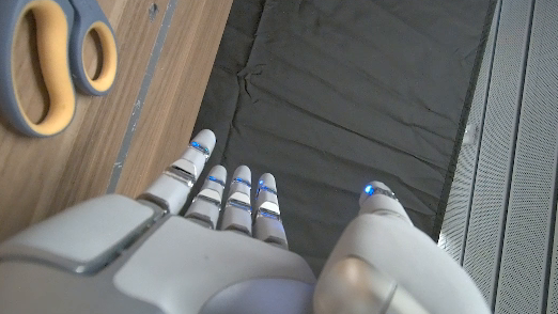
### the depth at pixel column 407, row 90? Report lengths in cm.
80.9 cm.

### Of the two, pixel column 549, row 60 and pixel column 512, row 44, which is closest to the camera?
Pixel column 549, row 60.

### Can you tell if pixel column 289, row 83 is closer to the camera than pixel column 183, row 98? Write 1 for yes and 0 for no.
0

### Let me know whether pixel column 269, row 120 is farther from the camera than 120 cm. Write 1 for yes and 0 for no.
0

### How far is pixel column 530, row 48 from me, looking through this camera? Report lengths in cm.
143.5 cm.

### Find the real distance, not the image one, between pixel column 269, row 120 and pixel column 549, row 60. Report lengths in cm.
169.1 cm.

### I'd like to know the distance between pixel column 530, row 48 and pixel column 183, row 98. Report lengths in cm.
202.1 cm.

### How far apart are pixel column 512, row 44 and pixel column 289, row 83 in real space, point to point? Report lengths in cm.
174.3 cm.

